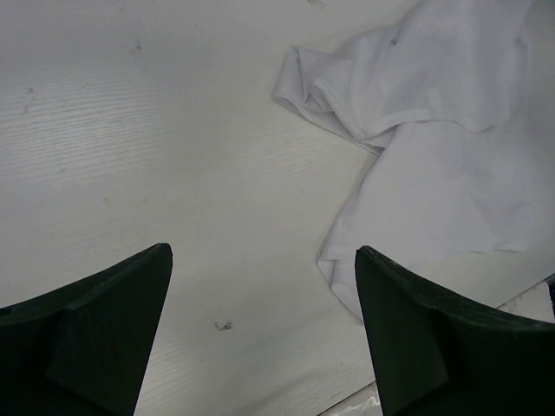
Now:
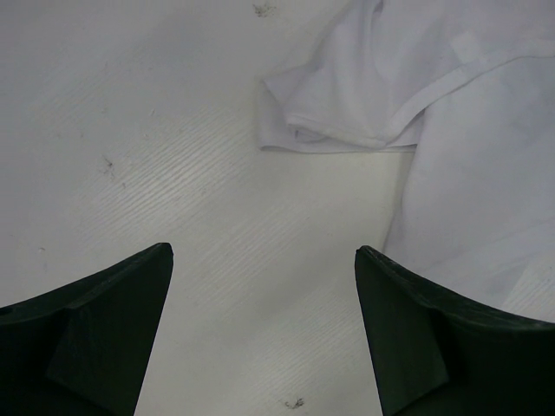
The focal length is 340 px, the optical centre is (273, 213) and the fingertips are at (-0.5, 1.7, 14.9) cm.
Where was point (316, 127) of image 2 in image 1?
[331, 99]
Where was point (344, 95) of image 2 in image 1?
[354, 87]
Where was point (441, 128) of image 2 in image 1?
[402, 145]
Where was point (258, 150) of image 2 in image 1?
[271, 99]
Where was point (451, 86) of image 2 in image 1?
[420, 117]
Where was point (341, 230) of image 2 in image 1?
[311, 191]
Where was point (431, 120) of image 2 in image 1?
[399, 136]
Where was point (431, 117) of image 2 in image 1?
[400, 133]
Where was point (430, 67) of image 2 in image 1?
[411, 98]
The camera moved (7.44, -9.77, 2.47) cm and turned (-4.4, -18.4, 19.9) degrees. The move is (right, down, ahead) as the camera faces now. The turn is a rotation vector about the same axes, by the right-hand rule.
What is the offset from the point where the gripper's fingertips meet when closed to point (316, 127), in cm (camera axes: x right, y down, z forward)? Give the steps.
Match in image 1: (331, 99)
Lens distortion: small
Corrected for the turn = (331, 99) rotated by (4.4, 18.4, -19.9) degrees = (400, 22)
Shift in y = 22 − 127 = -105 px
Pixels from centre = 22 − 213 = -191 px
Depth = (focal length × move down − pixels from centre × move ahead) / shift = (340 × (-9.77) − (-191) × 2.47) / (-105) = (-3321.8 − (-471.77)) / (-105) = -2850.03 / (-105) = 27.1 cm
Right of the camera = (x − centre x) × depth / focal length = (316 − 273) × 27.1 / 340 = 3.4 cm
Down from the camera = (y − centre y) × depth / focal length = (127 − 213) × 27.1 / 340 = -6.9 cm
From the fingertips = (right, down, depth) − fingertips = (3.4, -6.9, 27.1) − (-0.5, 1.7, 14.9) = (3.9, -8.6, 12.2) cm
If I closed now, would that point be between the fingertips? no
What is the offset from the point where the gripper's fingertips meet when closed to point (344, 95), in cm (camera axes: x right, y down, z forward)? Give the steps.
Match in image 1: (354, 87)
Lens distortion: small
Corrected for the turn = (354, 87) rotated by (4.4, 18.4, -19.9) degrees = (423, -5)
Shift in y = -5 − 95 = -100 px
Pixels from centre = -5 − 213 = -218 px
Depth = (focal length × move down − pixels from centre × move ahead) / shift = (340 × (-9.77) − (-218) × 2.47) / (-100) = (-3321.8 − (-538.46)) / (-100) = -2783.34 / (-100) = 27.8 cm
Right of the camera = (x − centre x) × depth / focal length = (344 − 273) × 27.8 / 340 = 5.8 cm
Down from the camera = (y − centre y) × depth / focal length = (95 − 213) × 27.8 / 340 = -9.6 cm
From the fingertips = (right, down, depth) − fingertips = (5.8, -9.6, 27.8) − (-0.5, 1.7, 14.9) = (6.3, -11.3, 12.9) cm
If I closed now, would that point be between the fingertips? no
